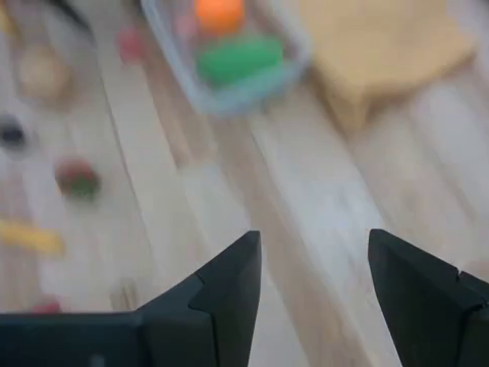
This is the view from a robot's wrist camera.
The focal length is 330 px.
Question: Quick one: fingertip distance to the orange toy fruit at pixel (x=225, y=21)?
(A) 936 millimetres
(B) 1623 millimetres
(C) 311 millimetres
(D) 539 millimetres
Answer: (C) 311 millimetres

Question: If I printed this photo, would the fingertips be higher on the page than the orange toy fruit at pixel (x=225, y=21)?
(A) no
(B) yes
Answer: (A) no

